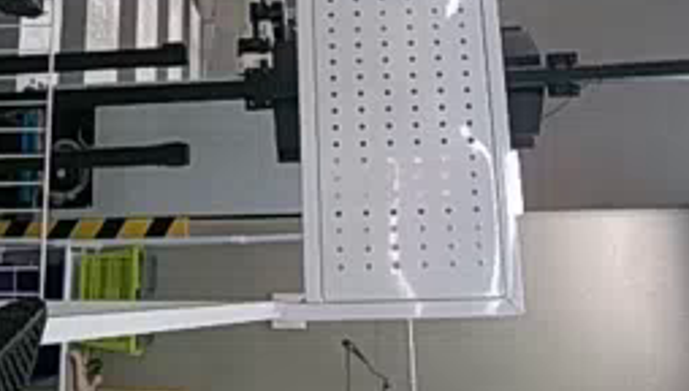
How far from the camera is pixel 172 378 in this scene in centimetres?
209.1

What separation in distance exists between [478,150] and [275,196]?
174.0cm

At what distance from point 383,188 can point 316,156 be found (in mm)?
68

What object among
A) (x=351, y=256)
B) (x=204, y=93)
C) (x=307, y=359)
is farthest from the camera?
(x=307, y=359)

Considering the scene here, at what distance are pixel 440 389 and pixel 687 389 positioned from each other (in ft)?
2.657

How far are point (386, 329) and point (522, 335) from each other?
46.7 centimetres

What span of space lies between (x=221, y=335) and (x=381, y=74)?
174.1 cm

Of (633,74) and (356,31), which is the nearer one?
(356,31)

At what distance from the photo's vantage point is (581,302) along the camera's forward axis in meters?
2.187

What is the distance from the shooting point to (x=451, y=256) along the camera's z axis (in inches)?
21.08

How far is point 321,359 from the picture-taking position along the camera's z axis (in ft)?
6.919

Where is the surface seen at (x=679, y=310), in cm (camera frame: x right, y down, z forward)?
(113.7, 39.0, 218.9)

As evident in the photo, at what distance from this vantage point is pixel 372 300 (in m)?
0.526

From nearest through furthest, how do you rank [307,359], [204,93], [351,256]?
[351,256], [204,93], [307,359]

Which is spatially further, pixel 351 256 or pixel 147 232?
pixel 147 232

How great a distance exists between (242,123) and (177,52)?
0.584 m

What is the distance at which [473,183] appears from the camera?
54.7 cm

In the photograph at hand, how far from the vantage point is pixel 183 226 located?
2.141 m

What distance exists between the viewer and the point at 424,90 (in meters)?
0.558

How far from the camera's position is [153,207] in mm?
2212

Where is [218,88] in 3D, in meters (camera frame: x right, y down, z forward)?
(-0.324, -0.274, 1.468)

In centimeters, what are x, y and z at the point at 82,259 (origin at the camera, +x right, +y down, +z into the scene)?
(-84.8, 20.8, 183.7)
